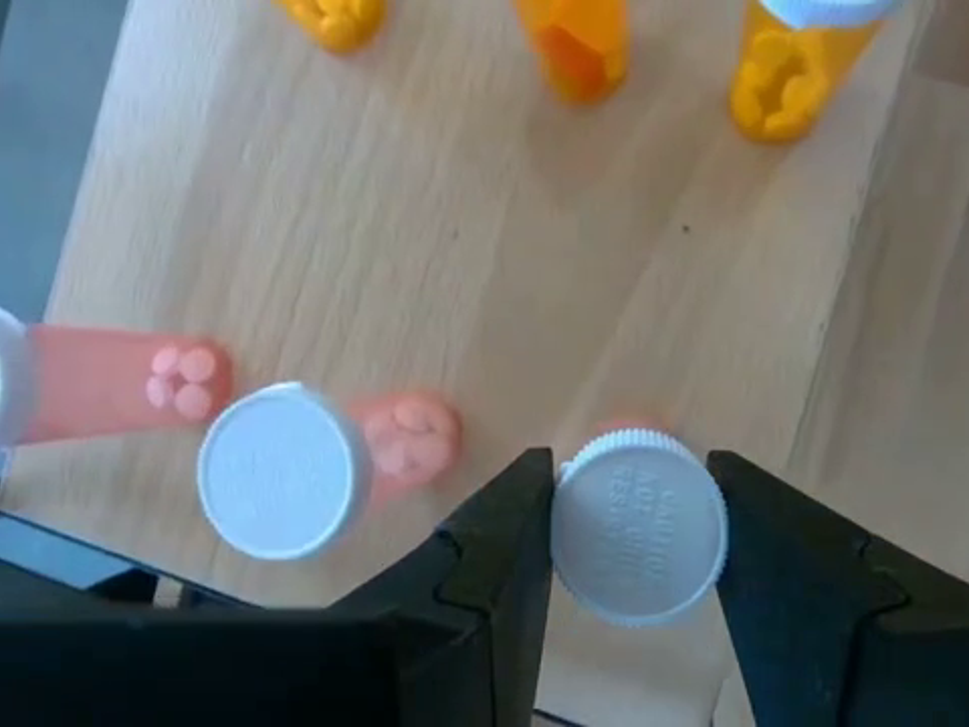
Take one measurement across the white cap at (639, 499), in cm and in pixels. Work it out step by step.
True size ≈ 2.7 cm
Edge pixels: (639, 431), (639, 625)
Size in the image = 625 - 431 = 194 px
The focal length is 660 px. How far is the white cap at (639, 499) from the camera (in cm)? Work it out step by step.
Distance from the camera = focal length × true size / size in the image = 660 × 2.7 / 194 = 9.2 cm
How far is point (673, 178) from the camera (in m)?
0.150
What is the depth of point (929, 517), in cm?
28.3
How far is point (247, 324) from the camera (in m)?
0.165
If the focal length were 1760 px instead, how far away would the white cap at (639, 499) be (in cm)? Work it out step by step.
Distance from the camera = focal length × true size / size in the image = 1760 × 2.7 / 194 = 24.5 cm
